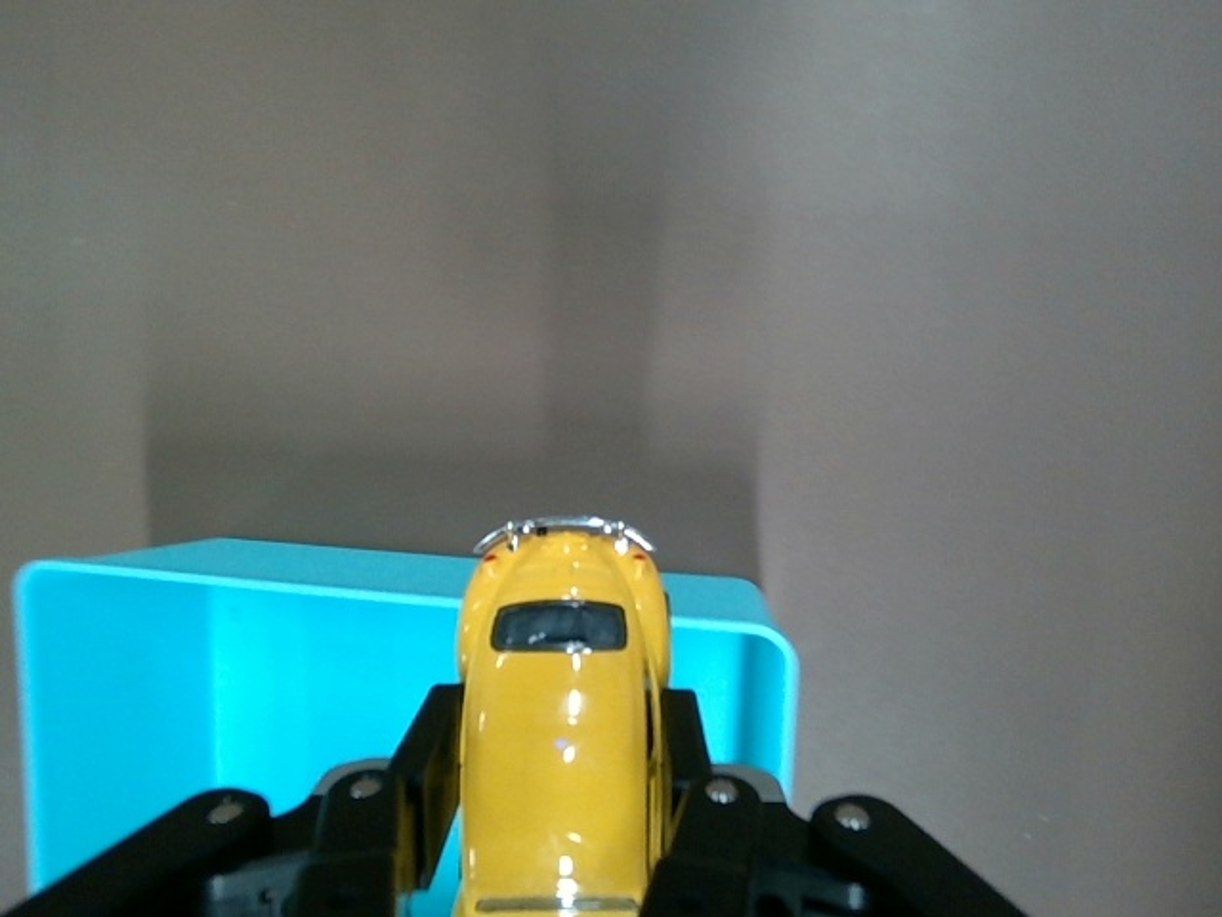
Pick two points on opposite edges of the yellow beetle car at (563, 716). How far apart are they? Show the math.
Actual span ≈ 3.7 cm
Edge pixels: (463, 715), (660, 718)
Span in the image = sqrt((660 - 463)^2 + (718 - 715)^2) = 197 px
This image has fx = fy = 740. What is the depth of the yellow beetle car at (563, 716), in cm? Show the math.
Depth = focal length * actual span / span in the image = 740 * 3.7 / 197 = 13.9 cm
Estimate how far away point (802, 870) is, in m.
0.10
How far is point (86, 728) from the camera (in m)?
0.34
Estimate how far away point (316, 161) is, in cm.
37.5
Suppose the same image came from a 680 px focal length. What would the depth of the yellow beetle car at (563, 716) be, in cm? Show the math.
Depth = focal length * actual span / span in the image = 680 * 3.7 / 197 = 12.8 cm
